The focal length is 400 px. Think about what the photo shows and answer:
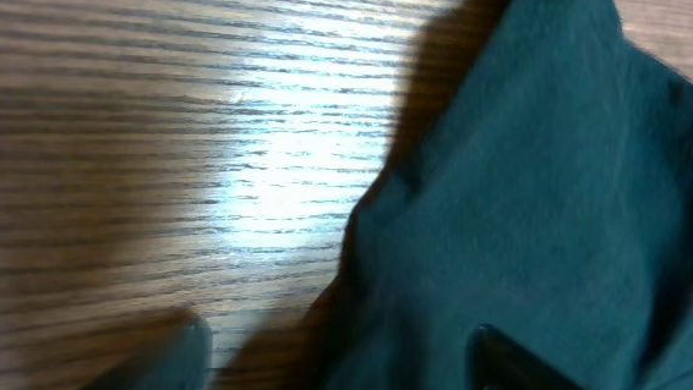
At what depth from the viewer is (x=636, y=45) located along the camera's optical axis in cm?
14.4

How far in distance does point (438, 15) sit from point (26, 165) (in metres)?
0.111

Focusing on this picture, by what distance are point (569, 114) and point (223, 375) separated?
0.125m

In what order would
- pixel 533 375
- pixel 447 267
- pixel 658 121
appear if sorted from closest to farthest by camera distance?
pixel 533 375, pixel 447 267, pixel 658 121

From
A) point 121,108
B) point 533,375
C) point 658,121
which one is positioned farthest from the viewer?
point 658,121

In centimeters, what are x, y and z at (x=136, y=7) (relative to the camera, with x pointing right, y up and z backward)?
(-4.7, 4.2, -8.9)

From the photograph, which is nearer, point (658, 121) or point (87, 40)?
point (87, 40)

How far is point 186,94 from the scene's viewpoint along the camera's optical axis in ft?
0.309

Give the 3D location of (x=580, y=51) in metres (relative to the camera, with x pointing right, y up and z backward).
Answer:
(0.071, 0.043, -0.120)

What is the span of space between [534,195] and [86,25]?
0.124 m

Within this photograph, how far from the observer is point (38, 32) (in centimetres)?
8.3

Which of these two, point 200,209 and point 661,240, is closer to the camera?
point 200,209

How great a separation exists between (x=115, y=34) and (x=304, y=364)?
0.096m

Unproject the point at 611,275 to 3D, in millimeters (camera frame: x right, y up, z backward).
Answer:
(90, -27, -135)

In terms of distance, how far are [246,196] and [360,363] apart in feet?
0.178

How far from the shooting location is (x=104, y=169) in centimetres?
8.9

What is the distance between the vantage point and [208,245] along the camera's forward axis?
99 millimetres

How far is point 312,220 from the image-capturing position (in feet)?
0.354

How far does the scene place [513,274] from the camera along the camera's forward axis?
0.121 metres

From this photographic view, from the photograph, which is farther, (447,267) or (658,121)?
(658,121)

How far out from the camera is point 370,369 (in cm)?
10.7

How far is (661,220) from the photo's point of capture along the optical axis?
141 millimetres

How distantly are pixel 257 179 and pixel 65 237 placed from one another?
0.045 metres
